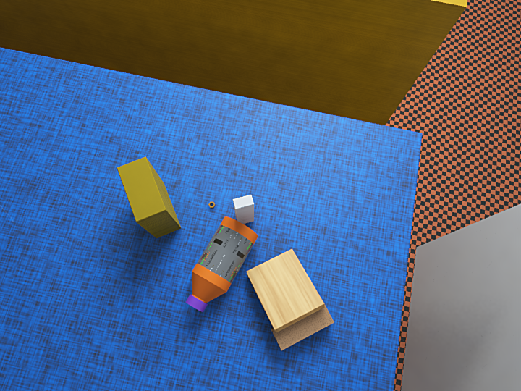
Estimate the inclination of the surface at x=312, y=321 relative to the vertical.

90 deg.

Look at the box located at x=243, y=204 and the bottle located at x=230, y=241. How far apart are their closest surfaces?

0.5 centimeters.

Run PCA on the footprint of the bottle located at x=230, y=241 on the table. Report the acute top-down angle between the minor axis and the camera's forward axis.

61 deg.

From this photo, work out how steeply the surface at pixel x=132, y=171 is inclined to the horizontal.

0 deg.

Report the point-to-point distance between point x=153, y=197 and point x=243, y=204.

12.3 centimeters.

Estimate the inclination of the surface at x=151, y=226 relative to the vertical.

0 deg.

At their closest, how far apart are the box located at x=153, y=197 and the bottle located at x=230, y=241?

5.8 centimeters.

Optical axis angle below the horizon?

73 deg.

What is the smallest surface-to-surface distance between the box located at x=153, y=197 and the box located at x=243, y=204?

9.1 centimeters.

